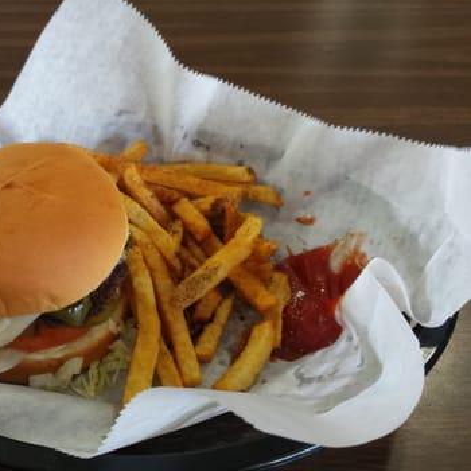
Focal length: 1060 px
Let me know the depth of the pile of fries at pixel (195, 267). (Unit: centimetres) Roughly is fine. Close to 53 centimetres.
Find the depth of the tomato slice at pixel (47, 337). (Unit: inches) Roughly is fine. 19 inches from the camera.
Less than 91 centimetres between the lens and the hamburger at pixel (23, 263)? yes
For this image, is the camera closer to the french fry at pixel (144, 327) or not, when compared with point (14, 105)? yes
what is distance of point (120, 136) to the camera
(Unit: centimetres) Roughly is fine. Maybe 61 centimetres.
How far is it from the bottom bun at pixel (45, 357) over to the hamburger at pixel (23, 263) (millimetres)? ~50 millimetres
